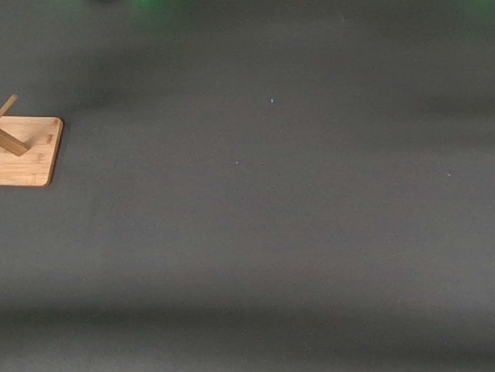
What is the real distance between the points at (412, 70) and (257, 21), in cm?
37.7
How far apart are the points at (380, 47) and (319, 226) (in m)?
0.437
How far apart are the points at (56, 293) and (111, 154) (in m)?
0.299
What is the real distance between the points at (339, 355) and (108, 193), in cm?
57.0
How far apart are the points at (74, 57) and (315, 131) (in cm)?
59.6
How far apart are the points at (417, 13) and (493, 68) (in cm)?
21.4
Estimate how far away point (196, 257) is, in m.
1.039
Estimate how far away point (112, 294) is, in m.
1.016
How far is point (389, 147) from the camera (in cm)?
110.3
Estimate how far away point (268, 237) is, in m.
1.049
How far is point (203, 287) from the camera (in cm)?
101.8
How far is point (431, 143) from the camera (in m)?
1.102
